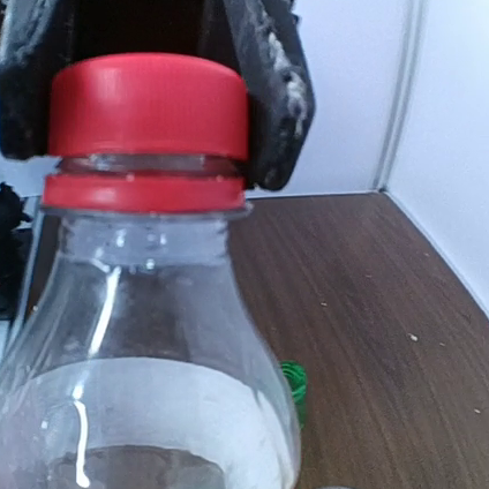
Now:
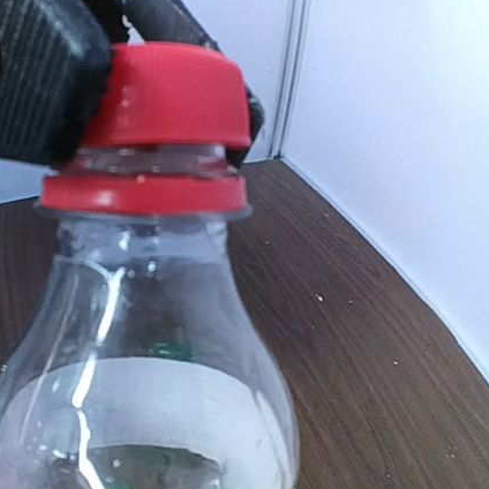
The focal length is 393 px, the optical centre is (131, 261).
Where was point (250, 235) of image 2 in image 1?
[353, 269]
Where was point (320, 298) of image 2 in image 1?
[413, 337]
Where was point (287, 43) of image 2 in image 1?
[399, 75]
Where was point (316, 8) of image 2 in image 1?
[429, 42]
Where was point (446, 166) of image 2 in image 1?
out of view
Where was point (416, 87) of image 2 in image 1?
out of view
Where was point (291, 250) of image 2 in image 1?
[390, 287]
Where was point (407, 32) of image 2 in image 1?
out of view
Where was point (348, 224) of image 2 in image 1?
[446, 265]
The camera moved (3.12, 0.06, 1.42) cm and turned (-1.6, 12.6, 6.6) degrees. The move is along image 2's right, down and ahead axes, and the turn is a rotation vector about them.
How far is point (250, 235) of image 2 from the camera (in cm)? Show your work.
Same point in image 1: (353, 269)
Lens distortion: too large to triangulate
Depth ≈ 59.1 cm
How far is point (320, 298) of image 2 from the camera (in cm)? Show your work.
Same point in image 1: (413, 337)
Lens distortion: too large to triangulate
Depth ≈ 49.3 cm
